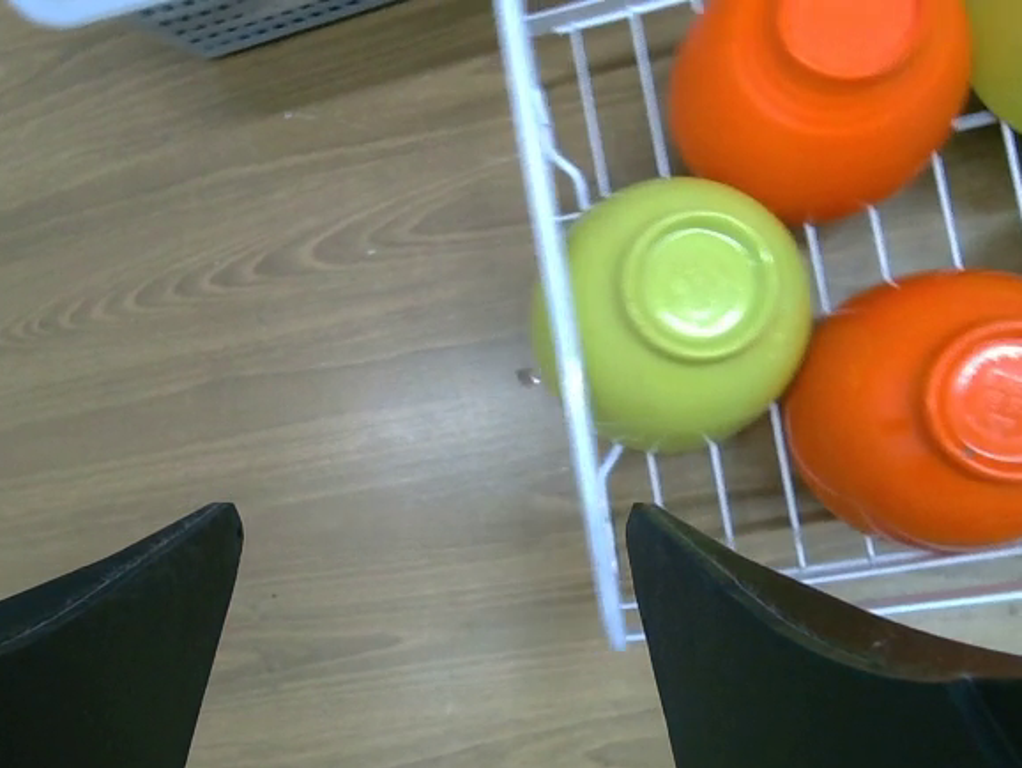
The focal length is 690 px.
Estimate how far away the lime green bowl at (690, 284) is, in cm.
25.4
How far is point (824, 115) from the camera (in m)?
0.246
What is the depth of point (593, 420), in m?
0.265
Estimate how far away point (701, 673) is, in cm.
10.6
